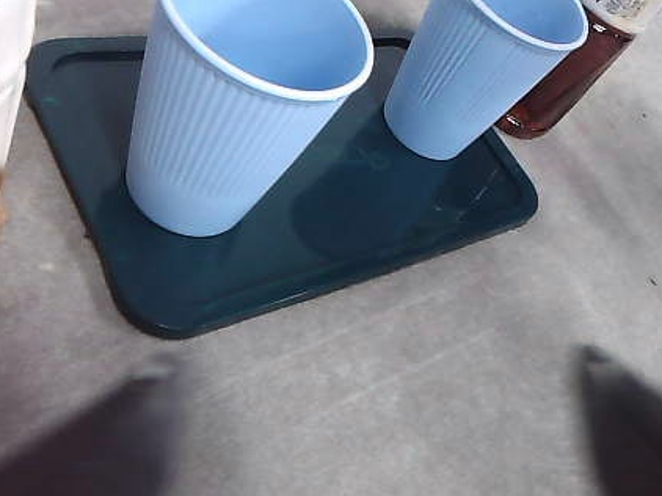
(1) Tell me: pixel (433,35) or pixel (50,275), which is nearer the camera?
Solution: pixel (50,275)
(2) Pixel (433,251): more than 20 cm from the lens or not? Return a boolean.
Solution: True
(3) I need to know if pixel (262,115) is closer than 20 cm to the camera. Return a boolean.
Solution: False
